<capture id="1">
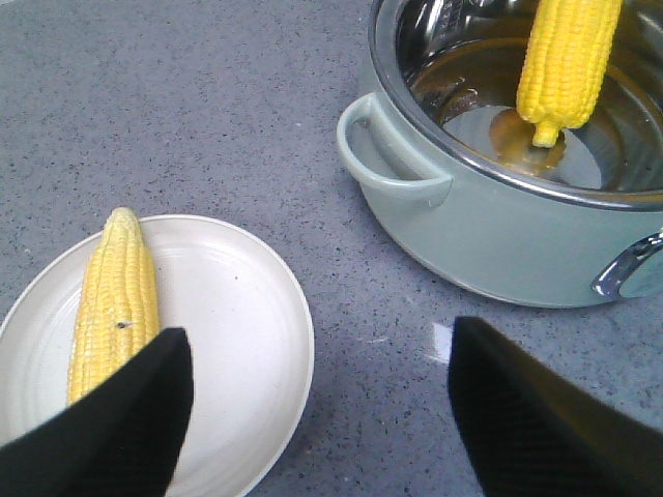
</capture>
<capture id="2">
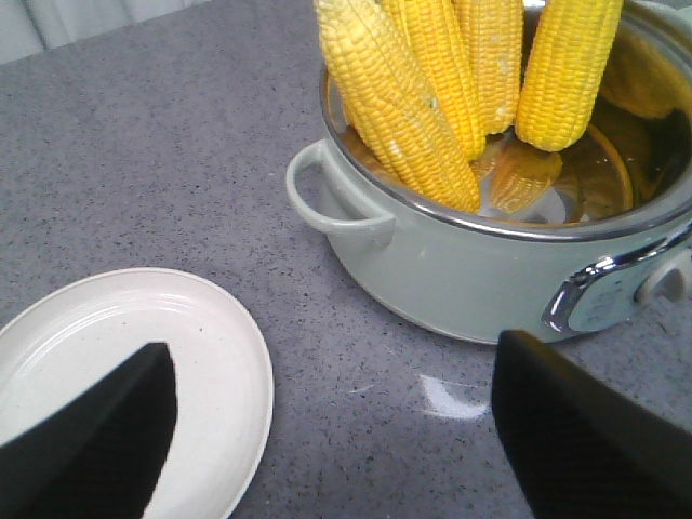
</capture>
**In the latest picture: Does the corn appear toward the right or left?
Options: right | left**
right

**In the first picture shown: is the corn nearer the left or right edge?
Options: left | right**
right

